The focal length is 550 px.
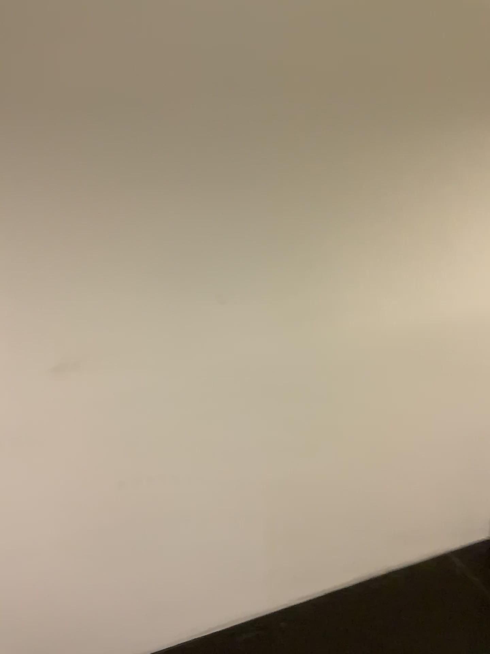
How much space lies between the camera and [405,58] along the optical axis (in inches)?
51.5

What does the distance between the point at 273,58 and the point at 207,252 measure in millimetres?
451

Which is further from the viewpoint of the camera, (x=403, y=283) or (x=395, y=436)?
(x=395, y=436)

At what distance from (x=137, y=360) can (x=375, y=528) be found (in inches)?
40.1

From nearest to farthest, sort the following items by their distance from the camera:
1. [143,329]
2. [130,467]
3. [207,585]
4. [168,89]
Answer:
[168,89], [143,329], [130,467], [207,585]

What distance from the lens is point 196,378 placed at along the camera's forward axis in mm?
1387

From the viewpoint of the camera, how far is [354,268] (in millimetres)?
1459

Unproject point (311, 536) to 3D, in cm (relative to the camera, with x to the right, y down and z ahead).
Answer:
(21, 67, 168)

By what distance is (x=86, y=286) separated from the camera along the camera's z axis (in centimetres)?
122

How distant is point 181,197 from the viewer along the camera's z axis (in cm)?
122

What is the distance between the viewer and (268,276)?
1.37 meters

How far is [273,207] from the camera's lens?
4.30 ft

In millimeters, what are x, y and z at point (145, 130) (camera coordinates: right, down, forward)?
(-208, -399, 1151)

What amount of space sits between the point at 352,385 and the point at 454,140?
2.32 feet

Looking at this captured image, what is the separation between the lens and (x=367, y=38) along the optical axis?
4.06ft

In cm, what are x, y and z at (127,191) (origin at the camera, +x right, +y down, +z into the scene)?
(-25, -28, 118)

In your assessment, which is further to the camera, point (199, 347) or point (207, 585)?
point (207, 585)

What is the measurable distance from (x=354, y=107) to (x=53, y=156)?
0.71m

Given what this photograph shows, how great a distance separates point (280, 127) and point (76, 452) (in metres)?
0.91

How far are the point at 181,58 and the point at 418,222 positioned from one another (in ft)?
2.38

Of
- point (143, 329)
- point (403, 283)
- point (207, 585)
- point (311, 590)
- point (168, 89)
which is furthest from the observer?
point (311, 590)

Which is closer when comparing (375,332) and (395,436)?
(375,332)

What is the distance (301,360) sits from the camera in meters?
1.48
